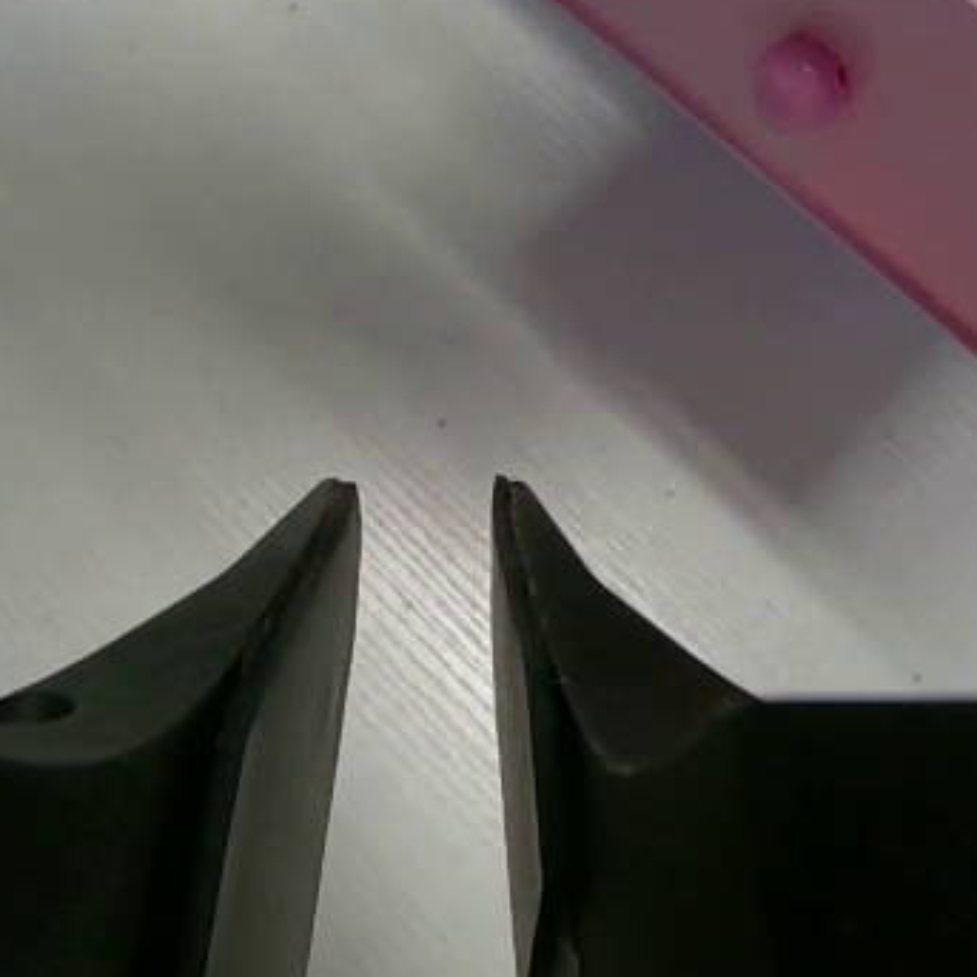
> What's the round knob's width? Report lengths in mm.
The width of the round knob is 18 millimeters.
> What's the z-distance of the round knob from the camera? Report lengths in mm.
From where the picture was taken, the round knob is about 220 millimeters away.
